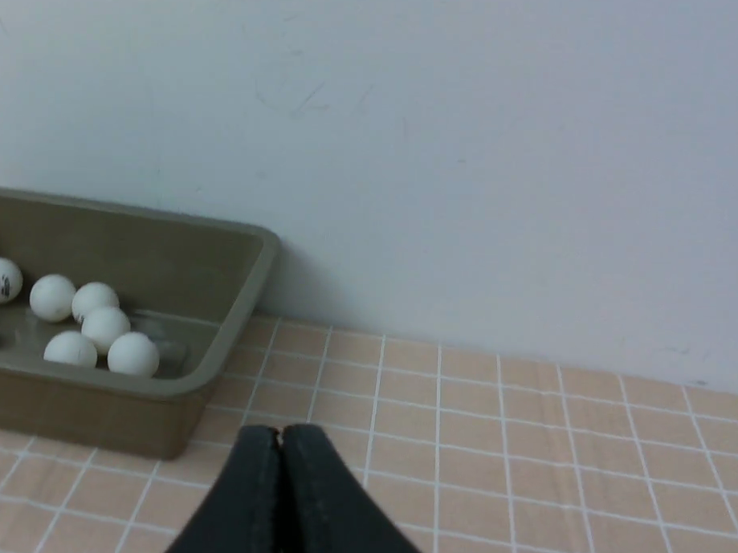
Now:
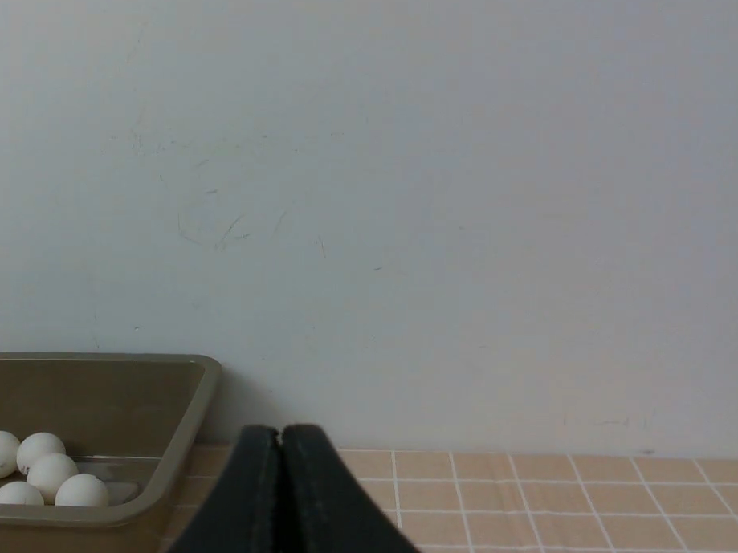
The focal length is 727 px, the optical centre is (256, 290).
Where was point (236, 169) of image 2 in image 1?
[324, 35]
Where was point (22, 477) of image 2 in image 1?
[77, 325]
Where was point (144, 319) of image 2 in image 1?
[207, 182]
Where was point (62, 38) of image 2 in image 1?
out of view
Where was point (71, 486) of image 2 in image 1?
[123, 346]
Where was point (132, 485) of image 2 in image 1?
[183, 347]
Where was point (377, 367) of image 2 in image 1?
[440, 263]
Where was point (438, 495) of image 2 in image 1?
[480, 398]
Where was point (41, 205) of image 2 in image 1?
[111, 49]
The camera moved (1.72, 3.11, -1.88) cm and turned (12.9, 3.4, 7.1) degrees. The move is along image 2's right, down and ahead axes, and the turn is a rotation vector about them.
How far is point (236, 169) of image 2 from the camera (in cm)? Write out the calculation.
Match in image 1: (324, 35)
Lens distortion: small
Without the rotation = (324, 35) rotated by (-12.9, -3.4, -7.1) degrees = (258, 205)
Disparity in y = 205 - 169 = 36 px
Pixels from centre = 205 - 290 = -85 px
Depth = (focal length * move down - pixels from centre * move ahead) / disparity = (727 * 3.11 - (-85) * (-1.88)) / 36 = (2260.97 - 159.8) / 36 = 2101.17 / 36 = 58.4 cm
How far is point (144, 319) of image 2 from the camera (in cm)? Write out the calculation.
Match in image 1: (207, 182)
Lens distortion: small
Without the rotation = (207, 182) rotated by (-12.9, -3.4, -7.1) degrees = (161, 356)
Disparity in y = 356 - 319 = 37 px
Pixels from centre = 356 - 290 = 66 px
Depth = (focal length * move down - pixels from centre * move ahead) / disparity = (727 * 3.11 - 66 * (-1.88)) / 37 = (2260.97 - (-124.08)) / 37 = 2385.05 / 37 = 64.5 cm
